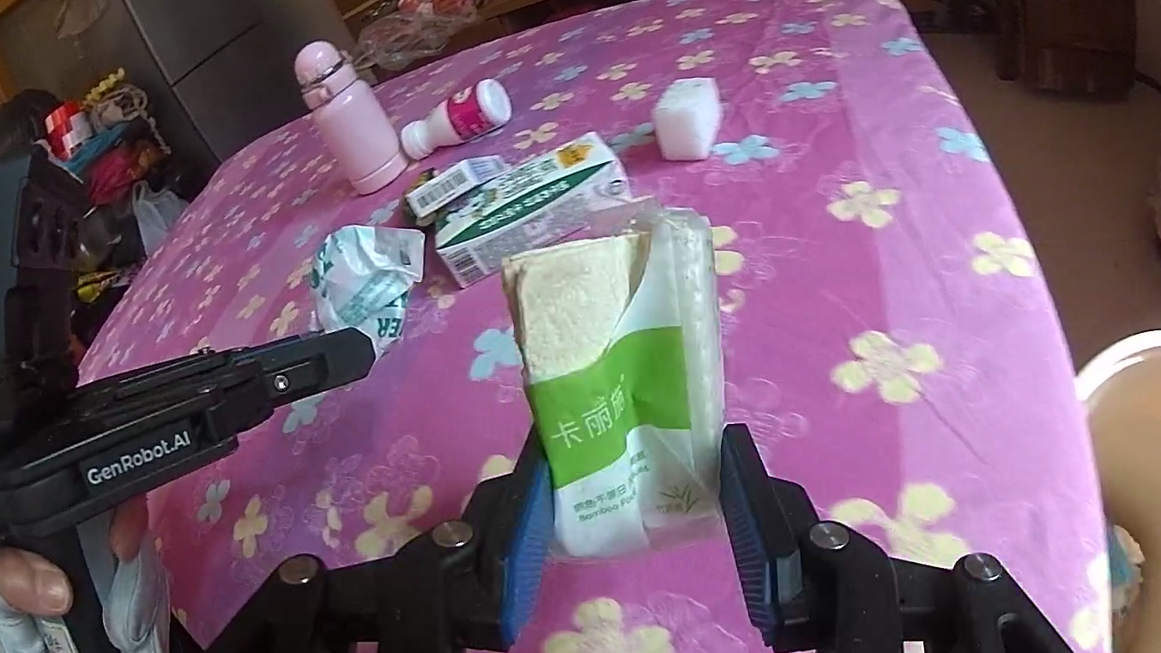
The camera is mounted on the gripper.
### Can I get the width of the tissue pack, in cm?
4 centimetres

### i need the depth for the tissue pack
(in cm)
11 centimetres

